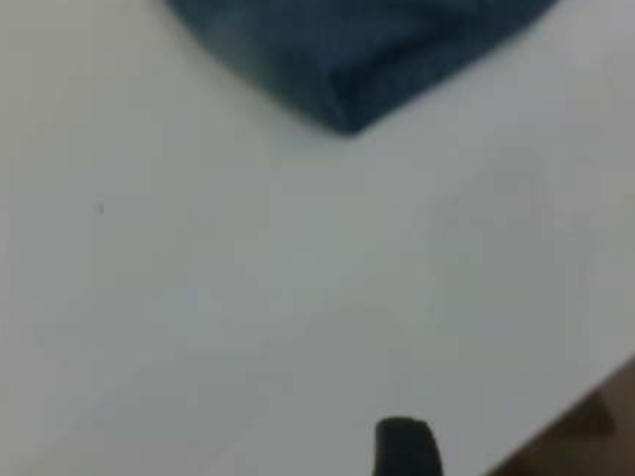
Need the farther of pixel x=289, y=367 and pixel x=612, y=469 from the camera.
The farther one is pixel x=612, y=469.
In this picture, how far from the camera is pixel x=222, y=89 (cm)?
Maybe 60.5 centimeters.
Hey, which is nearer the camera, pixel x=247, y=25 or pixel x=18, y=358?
Pixel x=18, y=358 is nearer.
